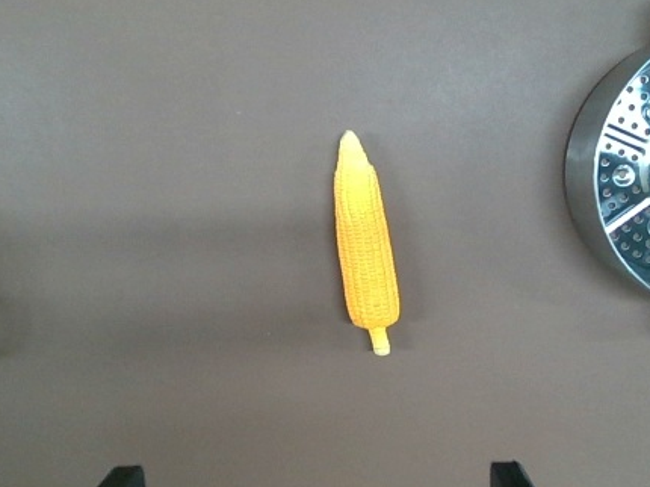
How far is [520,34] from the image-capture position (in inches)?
20.45

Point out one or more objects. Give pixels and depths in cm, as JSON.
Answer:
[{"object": "steel steamer pot", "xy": [596, 173], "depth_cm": 46.4}]

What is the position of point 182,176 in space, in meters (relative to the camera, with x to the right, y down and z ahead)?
(-0.136, -0.064, 0.571)

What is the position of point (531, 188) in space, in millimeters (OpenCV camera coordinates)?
(194, -52, 540)

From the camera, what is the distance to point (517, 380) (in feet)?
1.872

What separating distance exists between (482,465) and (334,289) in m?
0.239

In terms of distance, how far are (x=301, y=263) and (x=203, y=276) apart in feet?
0.324

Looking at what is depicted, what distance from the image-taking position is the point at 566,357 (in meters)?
0.562

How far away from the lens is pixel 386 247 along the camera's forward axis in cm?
53.1

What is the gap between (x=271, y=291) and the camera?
0.581m

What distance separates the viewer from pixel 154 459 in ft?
2.041

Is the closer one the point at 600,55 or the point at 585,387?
the point at 600,55

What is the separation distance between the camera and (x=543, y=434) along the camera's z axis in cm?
57.7

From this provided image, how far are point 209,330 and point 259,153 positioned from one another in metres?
0.184

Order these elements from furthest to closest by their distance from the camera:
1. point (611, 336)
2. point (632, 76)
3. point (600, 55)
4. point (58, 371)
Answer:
point (58, 371) → point (611, 336) → point (600, 55) → point (632, 76)

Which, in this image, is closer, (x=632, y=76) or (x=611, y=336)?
(x=632, y=76)

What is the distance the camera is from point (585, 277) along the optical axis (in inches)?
21.58

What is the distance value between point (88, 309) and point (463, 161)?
399mm
